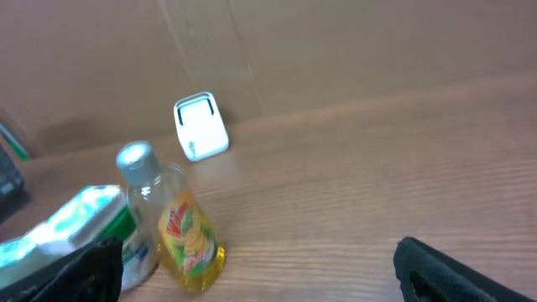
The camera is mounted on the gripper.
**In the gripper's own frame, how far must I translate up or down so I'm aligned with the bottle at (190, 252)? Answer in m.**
It's 0.132 metres down.

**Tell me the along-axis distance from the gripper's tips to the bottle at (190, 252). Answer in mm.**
Approximately 129 millimetres.

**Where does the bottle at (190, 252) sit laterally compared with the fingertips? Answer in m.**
About 0.075 metres left.

